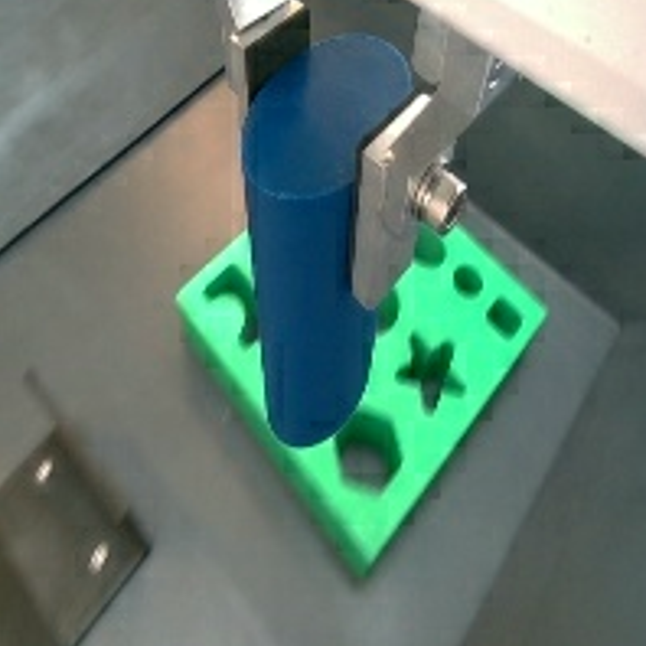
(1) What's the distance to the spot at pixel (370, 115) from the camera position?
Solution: 4.9 inches
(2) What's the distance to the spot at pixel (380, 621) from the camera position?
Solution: 15.2 inches
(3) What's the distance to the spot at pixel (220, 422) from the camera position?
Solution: 17.5 inches
